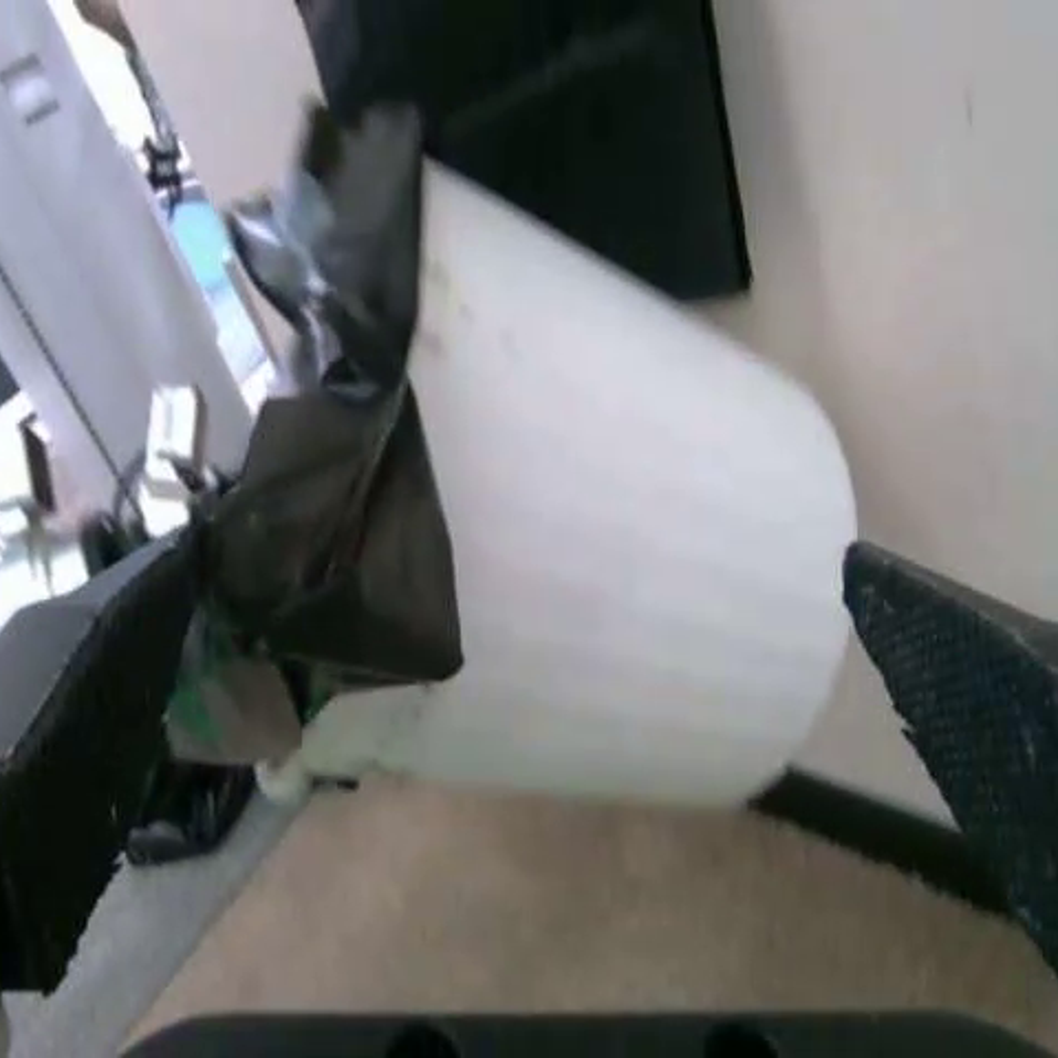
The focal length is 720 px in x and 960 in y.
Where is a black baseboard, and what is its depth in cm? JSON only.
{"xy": [871, 827], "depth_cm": 56.7}
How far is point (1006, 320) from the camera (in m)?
0.342
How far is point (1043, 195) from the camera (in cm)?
30.9
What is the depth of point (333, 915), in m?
0.841
